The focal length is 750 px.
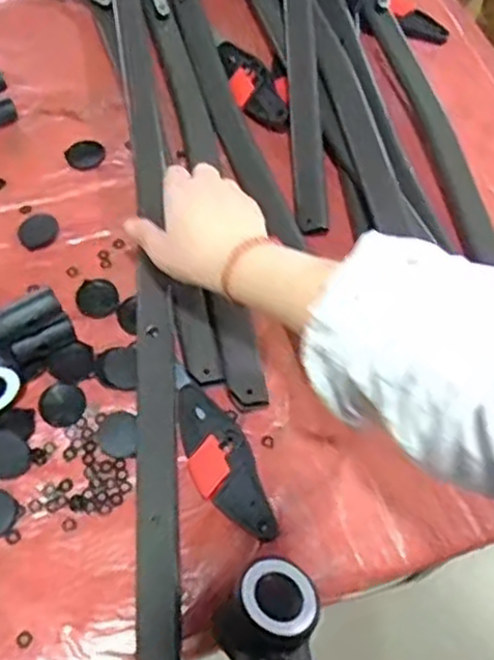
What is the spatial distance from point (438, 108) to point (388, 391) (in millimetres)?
409

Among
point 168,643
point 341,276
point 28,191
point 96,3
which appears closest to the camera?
point 341,276

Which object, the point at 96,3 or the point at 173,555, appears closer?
the point at 173,555

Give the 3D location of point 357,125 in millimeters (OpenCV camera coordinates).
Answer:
(100, -184, 664)

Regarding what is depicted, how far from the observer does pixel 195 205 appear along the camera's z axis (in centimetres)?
53.5

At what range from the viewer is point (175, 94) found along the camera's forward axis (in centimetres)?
73.6

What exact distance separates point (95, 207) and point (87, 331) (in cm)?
12.7

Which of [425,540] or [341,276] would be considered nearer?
[341,276]

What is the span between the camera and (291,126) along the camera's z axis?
70.2 cm

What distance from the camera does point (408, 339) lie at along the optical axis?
0.410 m

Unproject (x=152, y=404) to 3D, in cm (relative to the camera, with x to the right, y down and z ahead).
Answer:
(-7.1, 5.6, 57.0)

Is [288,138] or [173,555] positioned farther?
[288,138]

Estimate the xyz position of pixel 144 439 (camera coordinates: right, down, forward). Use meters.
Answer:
(-0.076, 0.081, 0.561)

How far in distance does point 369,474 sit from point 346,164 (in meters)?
0.276

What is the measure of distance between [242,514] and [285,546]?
0.036 m

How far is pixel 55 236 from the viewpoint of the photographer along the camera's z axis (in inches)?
25.43

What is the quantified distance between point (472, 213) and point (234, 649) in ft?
1.395

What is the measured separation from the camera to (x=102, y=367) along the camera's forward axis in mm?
581

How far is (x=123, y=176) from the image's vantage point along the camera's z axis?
67.8 centimetres

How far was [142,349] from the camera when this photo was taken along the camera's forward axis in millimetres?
584

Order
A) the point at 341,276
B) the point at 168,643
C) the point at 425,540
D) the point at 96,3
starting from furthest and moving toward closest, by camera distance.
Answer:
the point at 96,3
the point at 425,540
the point at 168,643
the point at 341,276

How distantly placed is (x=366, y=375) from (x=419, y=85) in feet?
1.380

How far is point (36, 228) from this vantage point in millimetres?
642
